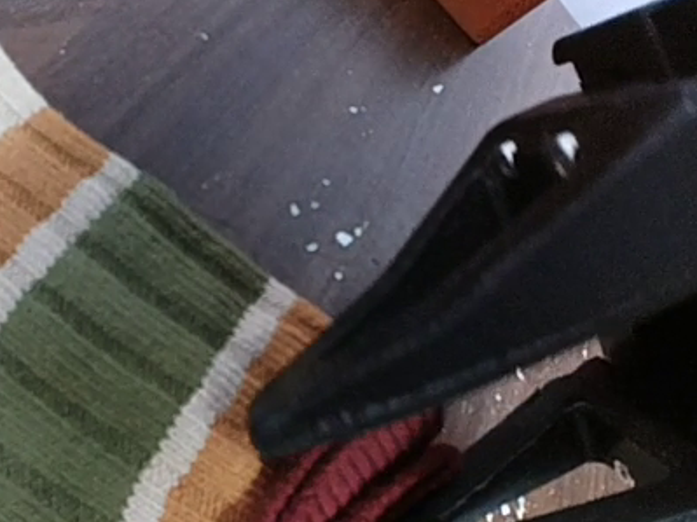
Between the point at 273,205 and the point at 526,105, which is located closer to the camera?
the point at 273,205

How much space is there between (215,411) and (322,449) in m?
0.02

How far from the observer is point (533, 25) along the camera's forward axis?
1.241 feet

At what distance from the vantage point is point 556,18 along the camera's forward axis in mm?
445

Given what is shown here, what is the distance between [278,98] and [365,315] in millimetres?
83

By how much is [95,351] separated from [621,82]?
108 millimetres

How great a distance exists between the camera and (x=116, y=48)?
124mm

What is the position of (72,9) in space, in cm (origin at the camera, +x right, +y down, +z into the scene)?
(-6.3, -6.1, 12.0)

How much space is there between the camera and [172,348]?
0.09m

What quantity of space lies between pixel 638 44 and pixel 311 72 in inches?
3.94

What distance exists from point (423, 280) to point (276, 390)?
3.1 centimetres

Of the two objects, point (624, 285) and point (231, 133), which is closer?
point (624, 285)

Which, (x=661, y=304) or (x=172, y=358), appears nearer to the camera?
(x=661, y=304)

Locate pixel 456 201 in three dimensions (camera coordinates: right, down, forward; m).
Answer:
(0.019, -0.011, 0.104)

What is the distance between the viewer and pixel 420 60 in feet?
0.73

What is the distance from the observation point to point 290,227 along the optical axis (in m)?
0.14

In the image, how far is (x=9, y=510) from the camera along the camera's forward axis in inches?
2.60

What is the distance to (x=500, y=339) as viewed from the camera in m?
0.07

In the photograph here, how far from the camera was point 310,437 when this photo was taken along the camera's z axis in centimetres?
8.0

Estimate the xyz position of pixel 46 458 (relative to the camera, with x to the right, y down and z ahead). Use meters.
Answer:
(-0.043, 0.028, 0.073)

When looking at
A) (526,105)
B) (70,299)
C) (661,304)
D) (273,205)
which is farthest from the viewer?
(526,105)

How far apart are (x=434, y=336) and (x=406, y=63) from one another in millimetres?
165

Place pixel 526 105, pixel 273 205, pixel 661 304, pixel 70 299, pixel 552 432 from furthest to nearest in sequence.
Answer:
pixel 526 105
pixel 273 205
pixel 552 432
pixel 70 299
pixel 661 304
